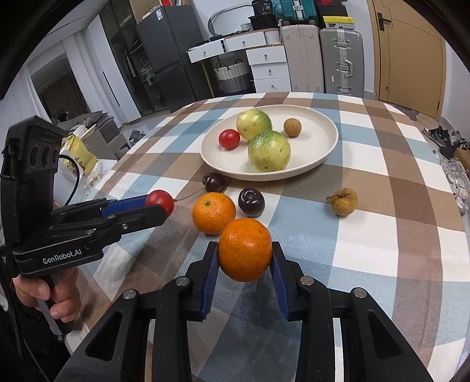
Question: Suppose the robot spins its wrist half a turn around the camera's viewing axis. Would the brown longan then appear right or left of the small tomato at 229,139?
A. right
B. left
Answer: B.

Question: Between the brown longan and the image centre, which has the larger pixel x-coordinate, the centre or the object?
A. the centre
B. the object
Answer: B.

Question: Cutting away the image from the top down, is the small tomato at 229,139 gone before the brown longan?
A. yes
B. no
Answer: A.

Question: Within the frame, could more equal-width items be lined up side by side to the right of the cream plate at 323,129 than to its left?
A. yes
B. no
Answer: B.

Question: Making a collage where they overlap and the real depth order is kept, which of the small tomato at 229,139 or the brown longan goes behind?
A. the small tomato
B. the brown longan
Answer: A.

